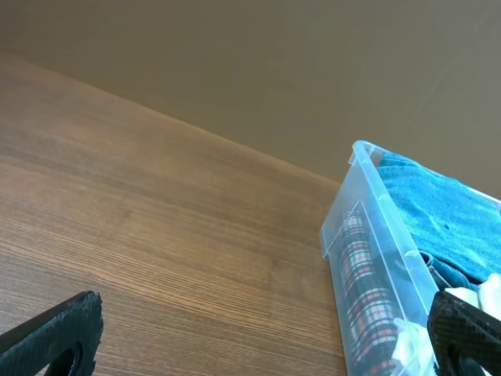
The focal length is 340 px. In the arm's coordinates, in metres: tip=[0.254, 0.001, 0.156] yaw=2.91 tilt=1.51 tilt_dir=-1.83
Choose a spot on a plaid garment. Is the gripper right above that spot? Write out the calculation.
Plaid garment: at (373, 311)
Going straight down, the gripper lands: below the image
Error right in the image ≈ 0.148 m
Error up in the image ≈ 0.136 m
Image right, in the arm's axes = (cos(yaw), sin(yaw)) = (cos(2.91), sin(2.91)) = (-0.973, 0.230)
Image up, in the arm's axes = (-sin(yaw), cos(yaw)) = (-0.230, -0.973)
Move = error right * image right + error up * image up = 0.148 * (-0.973, 0.230) + 0.136 * (-0.230, -0.973) = (-0.175, -0.098) m
New position = tip + move = (0.254, 0.001) + (-0.175, -0.098) = (0.079, -0.097) m
Length of the move = sqrt((-0.175)^2 + (-0.098)^2) = 0.201 m
Lined up (within 0.02 m)? 0.201 >= 0.02, so no
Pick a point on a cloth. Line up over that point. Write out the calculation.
Cloth: at (451, 217)
Going straight down, the gripper lands: below the image
Error right in the image ≈ 0.266 m
Error up in the image ≈ 0.272 m
Image right, in the arm's axes = (cos(yaw), sin(yaw)) = (cos(2.91), sin(2.91)) = (-0.973, 0.230)
Image up, in the arm's axes = (-sin(yaw), cos(yaw)) = (-0.230, -0.973)
Move = error right * image right + error up * image up = 0.266 * (-0.973, 0.230) + 0.272 * (-0.230, -0.973) = (-0.321, -0.203) m
New position = tip + move = (0.254, 0.001) + (-0.321, -0.203) = (-0.067, -0.202) m
Length of the move = sqrt((-0.321)^2 + (-0.203)^2) = 0.380 m
Lined up to begin with (within 0.02 m)? 0.380 >= 0.02, so no
